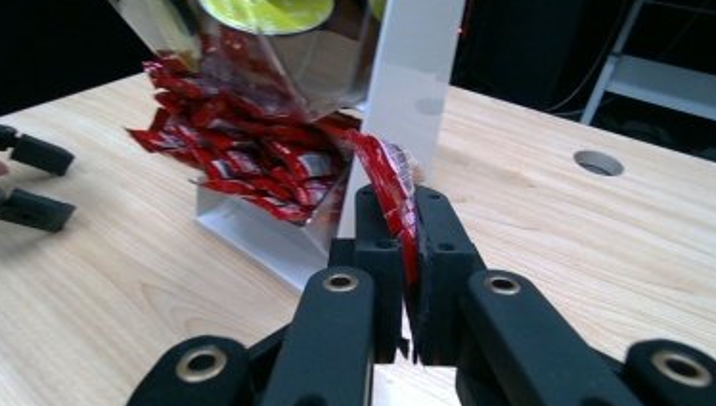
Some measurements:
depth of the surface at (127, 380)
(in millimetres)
around 226 mm

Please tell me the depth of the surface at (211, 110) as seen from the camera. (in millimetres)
around 214 mm

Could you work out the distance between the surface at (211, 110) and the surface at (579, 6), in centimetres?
around 150.1 cm

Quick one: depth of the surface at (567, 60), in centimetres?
around 148.3 cm

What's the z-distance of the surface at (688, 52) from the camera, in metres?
around 1.634 m

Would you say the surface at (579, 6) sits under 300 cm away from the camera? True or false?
true

